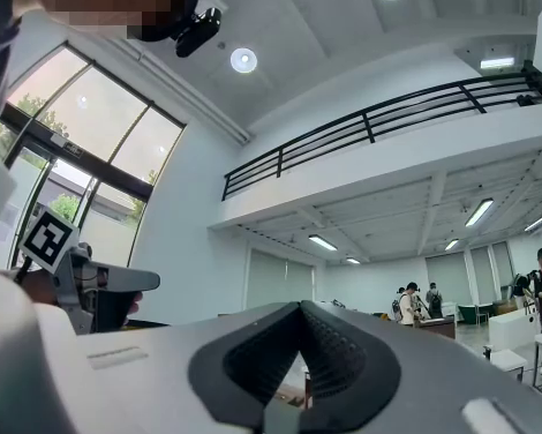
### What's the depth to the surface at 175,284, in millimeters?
Roughly 2735 millimeters.

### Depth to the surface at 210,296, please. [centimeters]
Roughly 310.5 centimeters.

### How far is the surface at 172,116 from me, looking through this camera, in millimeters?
Roughly 3501 millimeters.

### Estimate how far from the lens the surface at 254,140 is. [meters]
Roughly 4.045 meters.

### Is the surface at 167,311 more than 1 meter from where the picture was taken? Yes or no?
Yes.

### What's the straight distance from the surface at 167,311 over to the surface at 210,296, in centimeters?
Roughly 81.6 centimeters.

